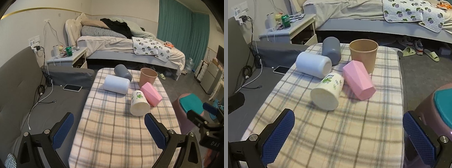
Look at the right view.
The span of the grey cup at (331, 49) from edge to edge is 6.6 cm.
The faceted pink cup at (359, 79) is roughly 6.2 cm across.
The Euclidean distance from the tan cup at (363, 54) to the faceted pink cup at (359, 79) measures 8.3 cm.
